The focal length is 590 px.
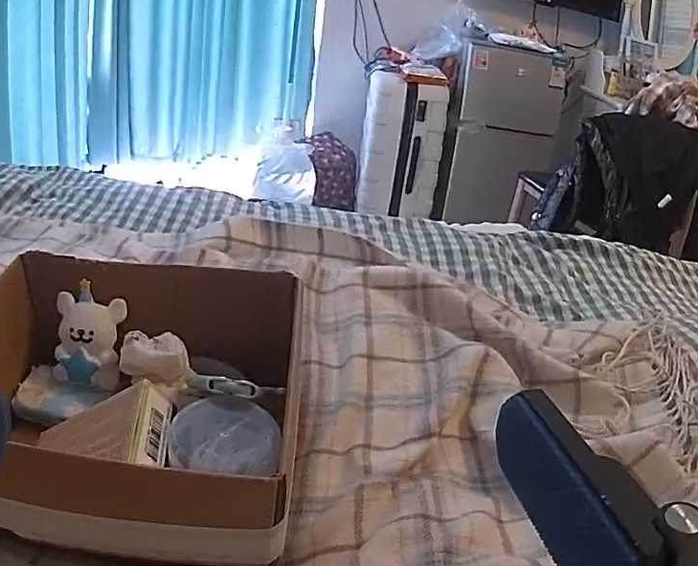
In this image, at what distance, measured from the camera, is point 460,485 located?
1.296ft

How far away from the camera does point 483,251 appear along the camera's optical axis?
2.244ft

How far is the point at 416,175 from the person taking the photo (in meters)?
2.117

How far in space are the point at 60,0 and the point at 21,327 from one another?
1.814 meters

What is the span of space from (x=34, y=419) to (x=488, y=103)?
1.944 meters

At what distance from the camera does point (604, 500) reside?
77 mm

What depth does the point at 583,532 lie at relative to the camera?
7.9 cm

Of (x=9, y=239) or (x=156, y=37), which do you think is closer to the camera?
(x=9, y=239)

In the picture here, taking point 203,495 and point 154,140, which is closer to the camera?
point 203,495

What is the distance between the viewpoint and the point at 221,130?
250.7 centimetres

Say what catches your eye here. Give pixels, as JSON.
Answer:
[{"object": "round clear lid", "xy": [223, 433]}]

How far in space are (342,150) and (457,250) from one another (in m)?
1.660

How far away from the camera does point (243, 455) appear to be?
12.39 inches

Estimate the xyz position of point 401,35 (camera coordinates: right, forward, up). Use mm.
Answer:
(237, 2248, 990)

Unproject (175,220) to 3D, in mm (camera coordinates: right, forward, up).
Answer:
(-204, 676, 73)

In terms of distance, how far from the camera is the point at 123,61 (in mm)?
2268

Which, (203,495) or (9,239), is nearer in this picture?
(203,495)

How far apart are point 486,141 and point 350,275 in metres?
1.664
